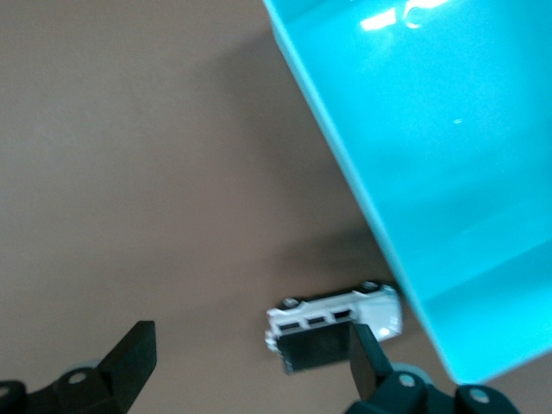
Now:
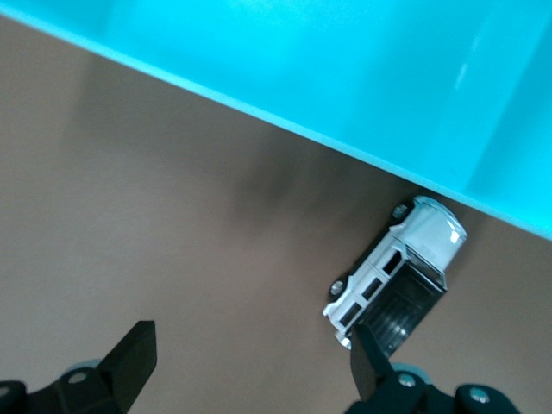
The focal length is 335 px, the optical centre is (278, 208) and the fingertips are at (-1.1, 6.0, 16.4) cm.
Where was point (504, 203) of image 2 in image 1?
[440, 329]
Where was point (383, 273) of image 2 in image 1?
[330, 316]
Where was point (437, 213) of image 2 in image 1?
[392, 305]
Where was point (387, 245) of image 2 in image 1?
[345, 301]
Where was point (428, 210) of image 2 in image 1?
[387, 299]
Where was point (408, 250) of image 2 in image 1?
[357, 314]
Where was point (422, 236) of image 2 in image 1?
[371, 312]
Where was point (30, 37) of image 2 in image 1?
out of view
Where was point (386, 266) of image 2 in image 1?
[335, 313]
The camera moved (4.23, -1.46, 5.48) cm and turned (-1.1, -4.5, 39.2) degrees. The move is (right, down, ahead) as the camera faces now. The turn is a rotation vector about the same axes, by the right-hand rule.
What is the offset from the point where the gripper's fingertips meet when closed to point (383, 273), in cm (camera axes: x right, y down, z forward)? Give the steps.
In image 1: (330, 316)
Lens distortion: small
Corrected for the turn = (330, 316) rotated by (1.1, 4.5, -39.2) degrees = (411, 245)
Disparity in x = 411 - 383 = 28 px
Pixels from centre = 411 - 278 = 133 px
Depth = (focal length · move right - pixels from centre · move ahead) / disparity = (335 · 4.23 - 133 · 5.48) / 28 = (1417.05 - 728.84) / 28 = 688.21 / 28 = 24.6 cm
Right of the camera = (x - centre x) · depth / focal length = (383 - 278) · 24.6 / 335 = 7.7 cm
Down from the camera = (y - centre y) · depth / focal length = (273 - 208) · 24.6 / 335 = 4.8 cm
From the fingertips = (right, down, depth) - fingertips = (7.7, 4.8, 24.6) - (-1.1, 6.0, 16.4) = (8.8, -1.2, 8.2) cm
Between the fingers? no
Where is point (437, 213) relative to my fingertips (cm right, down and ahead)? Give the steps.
In image 1: (392, 305)
Lens distortion: small
Corrected for the turn = (392, 305) rotated by (1.1, 4.5, -39.2) degrees = (455, 196)
Disparity in x = 455 - 437 = 18 px
Pixels from centre = 455 - 278 = 177 px
Depth = (focal length · move right - pixels from centre · move ahead) / disparity = (335 · 4.23 - 177 · 5.48) / 18 = (1417.05 - 969.96) / 18 = 447.09 / 18 = 24.8 cm
Right of the camera = (x - centre x) · depth / focal length = (437 - 278) · 24.8 / 335 = 11.8 cm
Down from the camera = (y - centre y) · depth / focal length = (213 - 208) · 24.8 / 335 = 0.4 cm
From the fingertips = (right, down, depth) - fingertips = (11.8, 0.4, 24.8) - (-1.1, 6.0, 16.4) = (12.9, -5.6, 8.4) cm
Between the fingers? no
